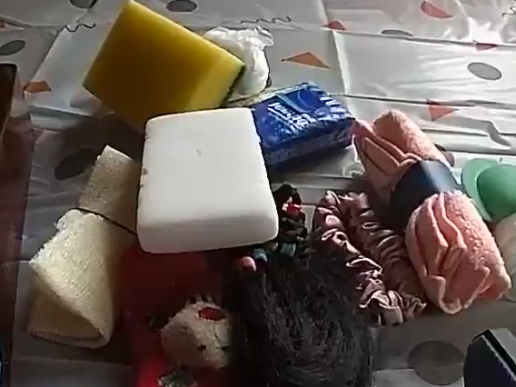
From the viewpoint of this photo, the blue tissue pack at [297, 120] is 13.0 inches away.
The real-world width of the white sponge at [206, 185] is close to 2.2 inches.
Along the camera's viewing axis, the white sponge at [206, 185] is 9.5 inches out.
